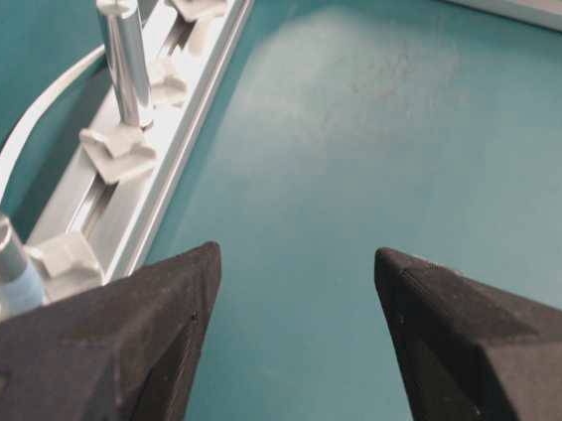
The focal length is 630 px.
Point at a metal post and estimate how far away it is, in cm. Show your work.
Position in the image: (119, 15)
Edge pixels: (108, 66), (144, 59)
Span in pixels = √((144 − 108)² + (66 − 59)²) = 37 px
Physical span ≈ 1.1 cm
Distance from the camera = focal length × physical span ÷ span in pixels = 630 × 1.1 ÷ 37 = 18.7 cm
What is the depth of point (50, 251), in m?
0.19
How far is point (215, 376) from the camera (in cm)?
21.6
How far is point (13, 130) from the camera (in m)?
0.25
